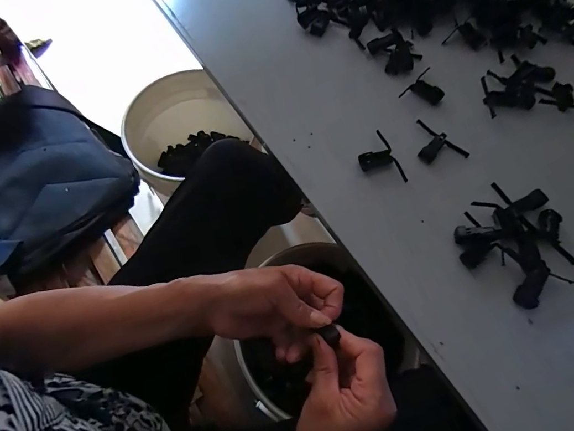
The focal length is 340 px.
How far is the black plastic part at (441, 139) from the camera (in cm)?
46.4
